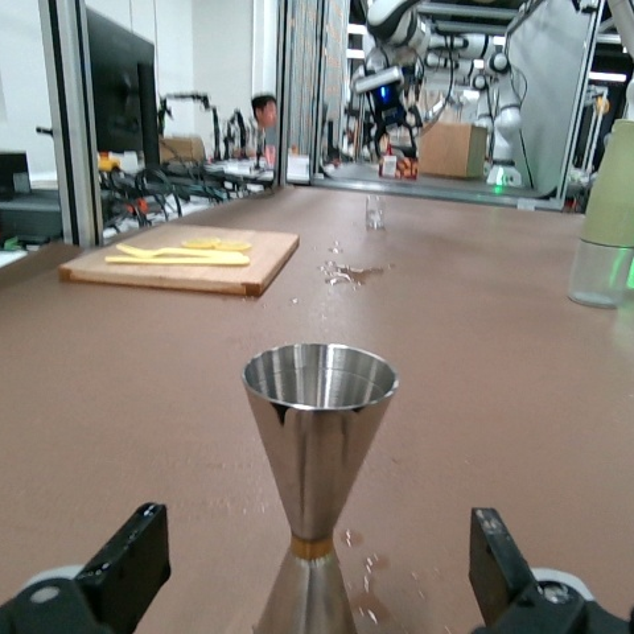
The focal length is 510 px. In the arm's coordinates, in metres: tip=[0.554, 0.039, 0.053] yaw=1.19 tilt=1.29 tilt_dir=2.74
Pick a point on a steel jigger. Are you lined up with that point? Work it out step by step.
Steel jigger: pixel (320, 396)
Spot straight below the gripper: (321, 516)
Error right in the picture ≈ -0.002 m
Error up in the picture ≈ 0.041 m
Picture right, in the arm's axes = (cos(yaw), sin(yaw)) = (cos(1.19), sin(1.19)) = (0.372, 0.928)
Picture up, in the arm's axes = (-sin(yaw), cos(yaw)) = (-0.928, 0.372)
Move = error right × picture right + error up × picture up = -0.002 × (0.372, 0.928) + 0.041 × (-0.928, 0.372) = (-0.039, 0.013) m
New position = tip + move = (0.554, 0.039) + (-0.039, 0.013) = (0.515, 0.052) m
Length of the move = √((-0.039)² + 0.013²) = 0.041 m
Lined up (within 0.02 m)? 0.041 ≥ 0.02, so no
